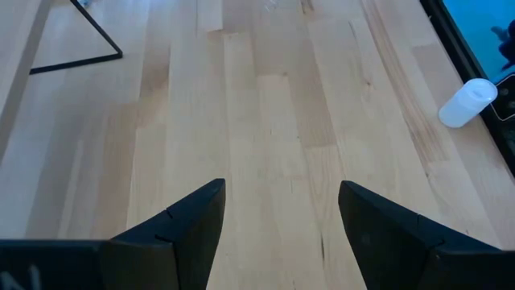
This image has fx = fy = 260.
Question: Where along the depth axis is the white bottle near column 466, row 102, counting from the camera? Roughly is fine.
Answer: Roughly 29 cm from the viewpoint.

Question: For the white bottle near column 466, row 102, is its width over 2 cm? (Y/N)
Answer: Y

